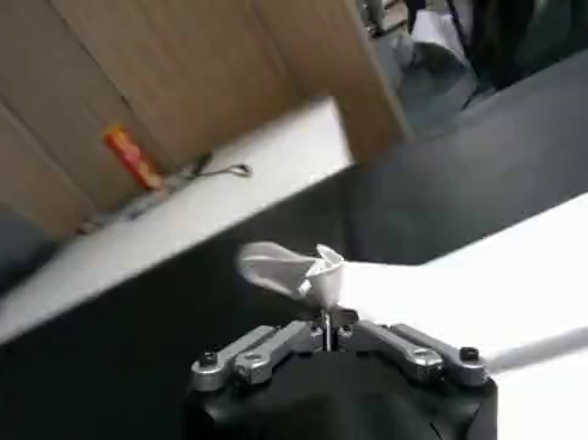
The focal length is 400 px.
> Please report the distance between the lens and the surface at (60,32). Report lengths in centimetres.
Maybe 117.2 centimetres.
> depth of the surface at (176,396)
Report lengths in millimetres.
Looks like 374 millimetres.
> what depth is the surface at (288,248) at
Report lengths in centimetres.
Close to 49.3 centimetres.
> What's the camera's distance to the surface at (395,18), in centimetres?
Looks like 510.8 centimetres.
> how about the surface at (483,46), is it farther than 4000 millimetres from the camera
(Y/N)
N.
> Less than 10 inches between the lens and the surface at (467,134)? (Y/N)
N.
